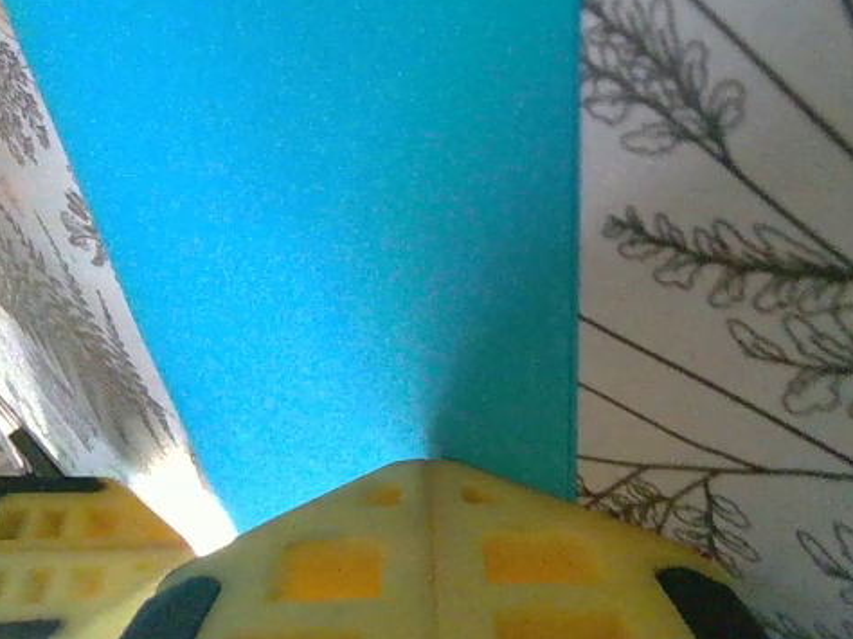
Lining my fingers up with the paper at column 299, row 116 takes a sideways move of 1.5 centimeters to the left.
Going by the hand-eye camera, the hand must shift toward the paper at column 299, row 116 up.
